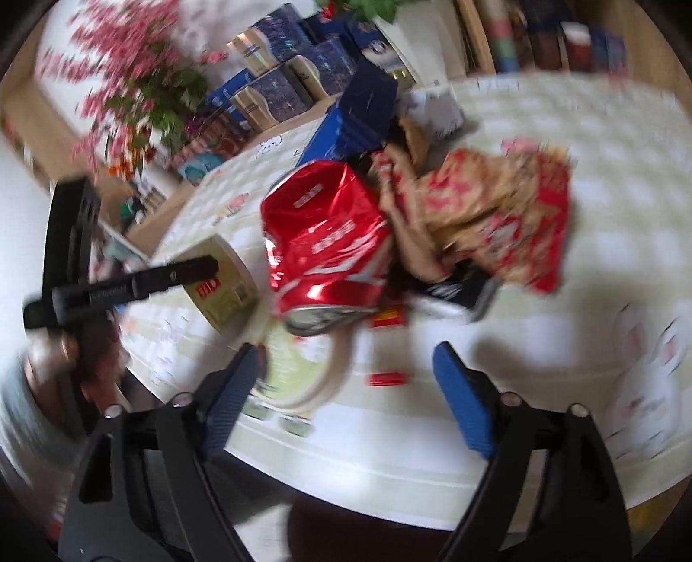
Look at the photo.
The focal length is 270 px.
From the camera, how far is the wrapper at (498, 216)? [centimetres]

12 cm.

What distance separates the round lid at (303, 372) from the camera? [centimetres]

17 cm.

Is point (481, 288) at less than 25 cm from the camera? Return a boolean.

True

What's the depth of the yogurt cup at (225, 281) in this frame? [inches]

8 in.

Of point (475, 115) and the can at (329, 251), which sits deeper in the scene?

Point (475, 115).

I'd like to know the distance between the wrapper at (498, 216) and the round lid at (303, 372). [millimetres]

151 mm.

